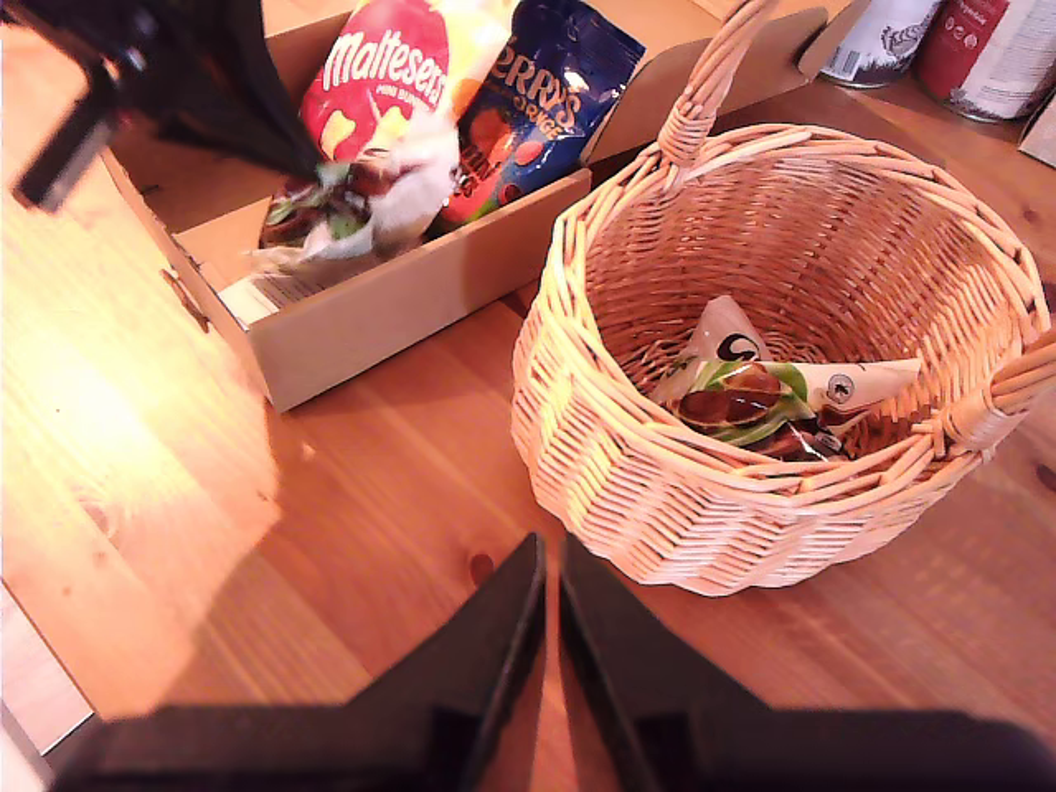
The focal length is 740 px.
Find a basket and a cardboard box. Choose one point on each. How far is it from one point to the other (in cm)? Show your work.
Basket: pixel (848, 246), depth ≈ 37.3 cm
Cardboard box: pixel (200, 202), depth ≈ 46.0 cm
Gap across the image ≈ 36.5 cm
Depth gap = 46.0 − 37.3 = 8.7 cm
Distance = √(gap across the image² + depth gap²) = √(36.5² + 8.7²) = 37.5 cm
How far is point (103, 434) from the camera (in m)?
0.370
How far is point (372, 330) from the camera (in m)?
0.380
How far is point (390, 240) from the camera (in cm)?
38.0
